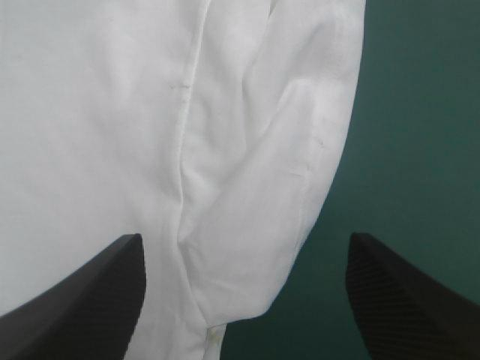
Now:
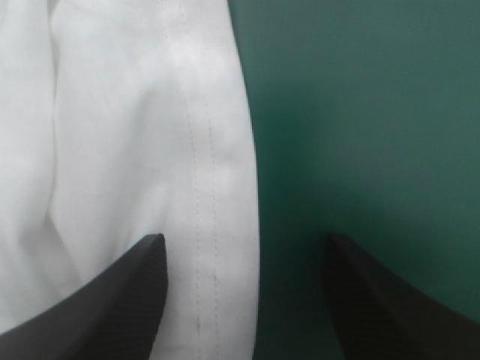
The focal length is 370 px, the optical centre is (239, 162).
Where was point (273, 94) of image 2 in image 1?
[380, 45]
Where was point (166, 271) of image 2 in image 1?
on the gripper
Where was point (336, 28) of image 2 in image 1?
[422, 18]
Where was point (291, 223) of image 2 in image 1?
[373, 121]
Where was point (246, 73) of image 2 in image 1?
[368, 30]
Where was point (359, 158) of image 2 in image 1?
[420, 91]
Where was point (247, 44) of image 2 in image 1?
[372, 15]
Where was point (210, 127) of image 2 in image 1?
[340, 55]
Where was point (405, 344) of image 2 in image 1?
on the gripper
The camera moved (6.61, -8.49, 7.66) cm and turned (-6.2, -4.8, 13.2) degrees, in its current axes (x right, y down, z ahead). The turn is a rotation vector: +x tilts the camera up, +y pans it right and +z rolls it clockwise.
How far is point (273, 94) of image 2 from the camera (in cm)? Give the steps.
In image 1: (380, 45)
Lens distortion: small
With the camera's turn undone = (380, 45) rotated by (6.2, 4.8, -13.2) degrees = (386, -41)
Parallax in y = -41 − 94 = -135 px
Pixels from centre = -41 − 162 = -203 px
Depth = (focal length × move down − pixels from centre × move ahead) / parallax = (370 × (-8.49) − (-203) × 7.66) / (-135) = (-3141.3 − (-1554.98)) / (-135) = -1586.32 / (-135) = 11.8 cm
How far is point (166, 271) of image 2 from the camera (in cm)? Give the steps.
In image 1: it moves with the camera, so can't triangulate
Depth ≈ 12.2 cm
